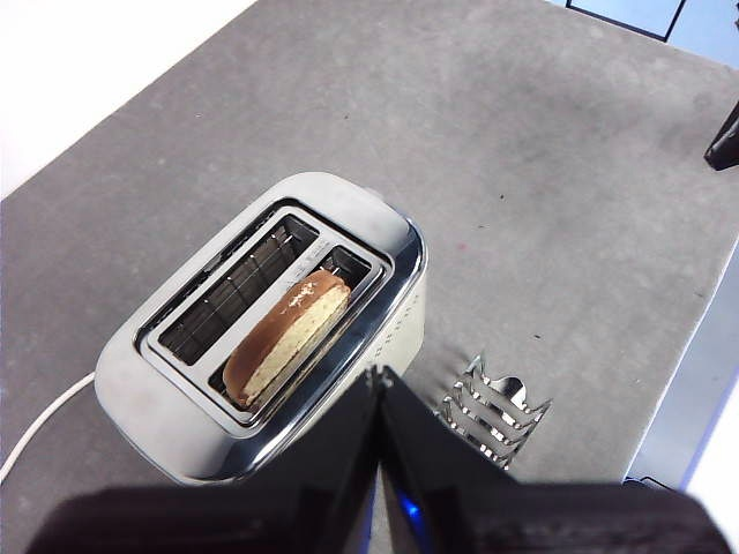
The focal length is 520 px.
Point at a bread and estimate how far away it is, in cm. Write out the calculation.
Location: (314, 302)
Edge pixels: (229, 395), (338, 278)
Size in the image = √((338 − 229)² + (395 − 278)²) = 160 px
Actual size ≈ 9.9 cm
Depth = focal length × actual size / size in the image = 520 × 9.9 / 160 = 32.2 cm
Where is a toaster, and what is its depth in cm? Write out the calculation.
Location: (159, 387)
Edge pixels: (142, 454), (405, 217)
Size in the image = √((405 − 142)² + (454 − 217)²) = 354 px
Actual size ≈ 25.0 cm
Depth = focal length × actual size / size in the image = 520 × 25.0 / 354 = 36.7 cm
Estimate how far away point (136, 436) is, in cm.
34.5
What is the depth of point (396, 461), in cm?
9.5
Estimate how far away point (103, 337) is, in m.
0.58
